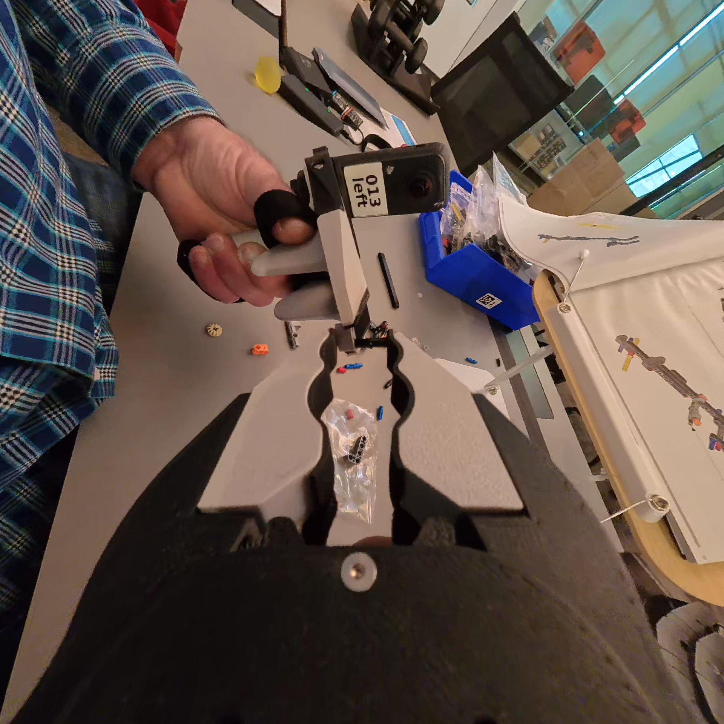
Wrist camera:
Between the grey table at <188, 391> and the black beam at <354, 450>, the distance is 0.16 m.
Between the spot at pixel <658, 259> and the tan gear at <214, 330>, the distance is 0.46 m.
From the viewpoint of this photo, the tan gear at <214, 330> is 0.28 m away.
